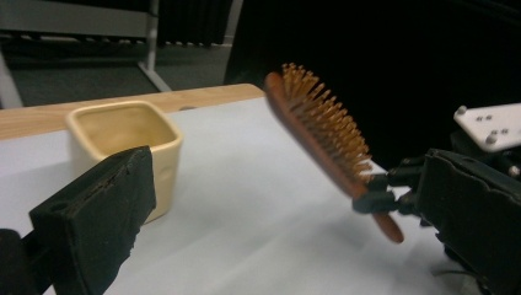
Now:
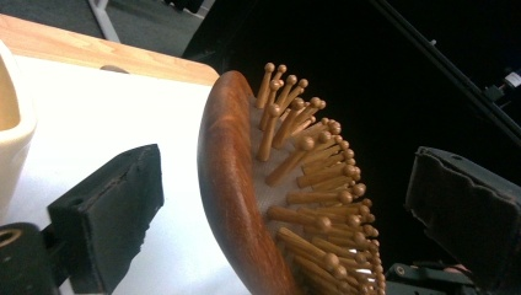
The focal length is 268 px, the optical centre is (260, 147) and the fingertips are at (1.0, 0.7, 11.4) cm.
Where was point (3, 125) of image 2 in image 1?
[163, 141]
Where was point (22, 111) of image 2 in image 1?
[174, 132]
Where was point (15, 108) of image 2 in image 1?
[170, 132]
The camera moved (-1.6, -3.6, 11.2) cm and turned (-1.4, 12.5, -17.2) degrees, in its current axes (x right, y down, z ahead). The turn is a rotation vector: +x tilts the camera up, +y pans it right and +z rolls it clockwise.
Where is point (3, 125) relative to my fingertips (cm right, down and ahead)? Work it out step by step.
In image 1: (163, 141)
Lens distortion: small
Without the rotation = (163, 141) rotated by (1.4, -12.5, 17.2) degrees = (99, 92)
Parallax in x = 99 - 3 = 96 px
Pixels from centre = 99 - 260 = -161 px
Depth = (focal length * move right - pixels from centre * move ahead) / parallax = (268 * (-1.6) - (-161) * 11.2) / 96 = (-428.8 - (-1803.2)) / 96 = 1374.4 / 96 = 14.3 cm
Right of the camera ~ -13.9 cm
Down from the camera ~ -1.2 cm
Offset = (right, down, depth) - fingertips = (-13.9, -1.2, 14.3) - (1.0, 0.7, 11.4) = (-14.9, -1.9, 2.9) cm
Between the fingers? no
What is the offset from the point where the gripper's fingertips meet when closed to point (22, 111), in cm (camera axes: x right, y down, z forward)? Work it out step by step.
In image 1: (174, 132)
Lens distortion: small
Without the rotation = (174, 132) rotated by (1.4, -12.5, 17.2) degrees = (115, 87)
Parallax in x = 115 - 22 = 93 px
Pixels from centre = 115 - 260 = -145 px
Depth = (focal length * move right - pixels from centre * move ahead) / parallax = (268 * (-1.6) - (-145) * 11.2) / 93 = (-428.8 - (-1624)) / 93 = 1195.2 / 93 = 12.9 cm
Right of the camera ~ -11.6 cm
Down from the camera ~ -1.8 cm
Offset = (right, down, depth) - fingertips = (-11.6, -1.8, 12.9) - (1.0, 0.7, 11.4) = (-12.6, -2.5, 1.5) cm
Between the fingers? no
